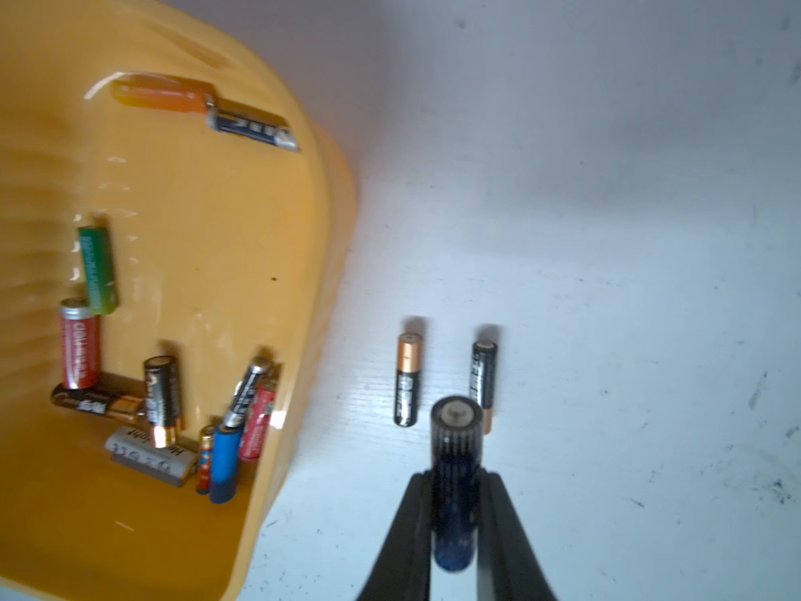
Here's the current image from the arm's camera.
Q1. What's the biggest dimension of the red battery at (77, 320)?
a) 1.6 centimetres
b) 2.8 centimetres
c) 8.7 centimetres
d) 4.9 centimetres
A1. d

